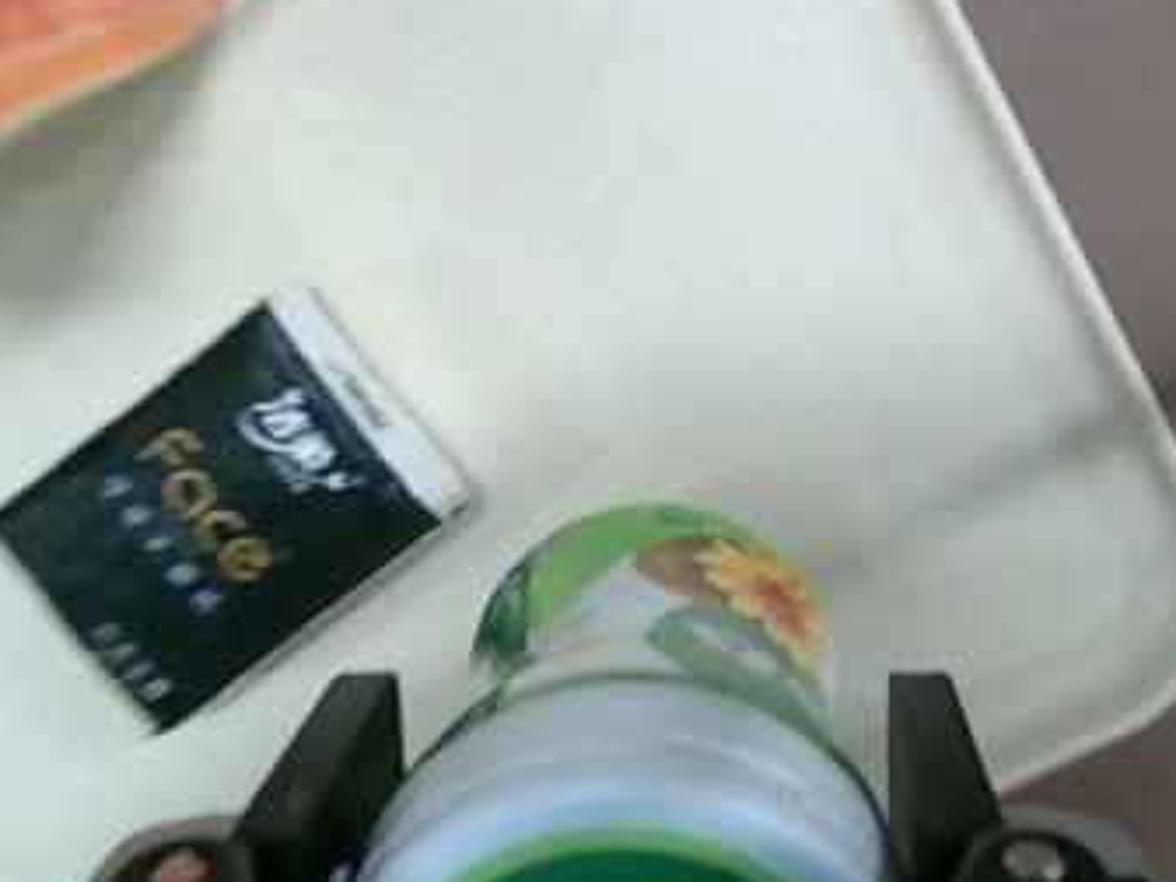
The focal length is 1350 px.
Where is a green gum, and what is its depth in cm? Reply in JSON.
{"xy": [624, 838], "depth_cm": 11.2}
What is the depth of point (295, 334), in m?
0.250
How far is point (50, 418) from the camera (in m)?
0.278
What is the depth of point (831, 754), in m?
0.128
